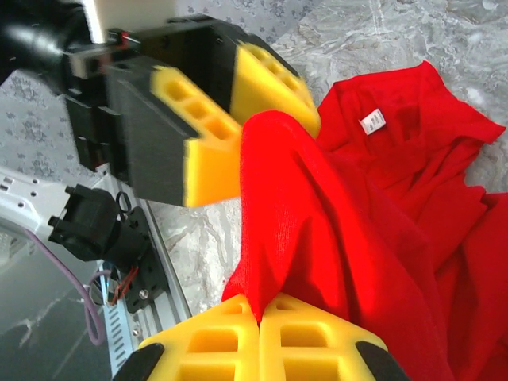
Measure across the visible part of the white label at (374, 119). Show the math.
Physical size ~ 2.9 cm
Edges: (363, 127), (382, 115)
Apparent size = sqrt((382 - 363)**2 + (127 - 115)**2) = 22 px
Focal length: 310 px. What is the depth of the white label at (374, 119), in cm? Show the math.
Distance from the camera = focal length * physical size / apparent size = 310 * 2.9 / 22 = 40.9 cm
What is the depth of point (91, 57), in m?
0.126
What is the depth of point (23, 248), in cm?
71.2
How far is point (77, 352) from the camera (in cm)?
45.6
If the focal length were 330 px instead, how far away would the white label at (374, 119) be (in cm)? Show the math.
Distance from the camera = focal length * physical size / apparent size = 330 * 2.9 / 22 = 43.5 cm
